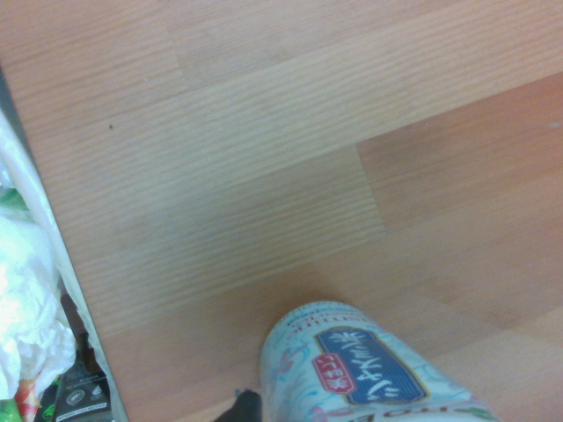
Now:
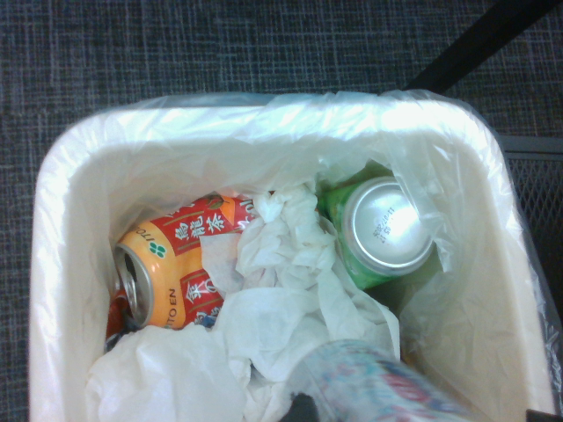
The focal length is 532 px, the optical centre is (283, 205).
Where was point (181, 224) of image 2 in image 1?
out of view
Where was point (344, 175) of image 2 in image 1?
out of view
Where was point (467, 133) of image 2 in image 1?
out of view
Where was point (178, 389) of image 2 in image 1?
out of view
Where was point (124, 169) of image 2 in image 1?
out of view
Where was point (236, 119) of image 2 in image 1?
out of view
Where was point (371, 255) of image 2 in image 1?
out of view
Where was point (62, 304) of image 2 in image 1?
out of view
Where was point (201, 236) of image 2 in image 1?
out of view
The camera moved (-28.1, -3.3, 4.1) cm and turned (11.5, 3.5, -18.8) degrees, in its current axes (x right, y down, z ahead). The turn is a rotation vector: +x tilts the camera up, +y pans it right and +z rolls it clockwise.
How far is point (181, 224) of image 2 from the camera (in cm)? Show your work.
In image 1: out of view, so can't triangulate
Depth by eye ≈ 36.5 cm
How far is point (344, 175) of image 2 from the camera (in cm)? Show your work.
In image 1: out of view, so can't triangulate
Depth by eye ≈ 33.1 cm
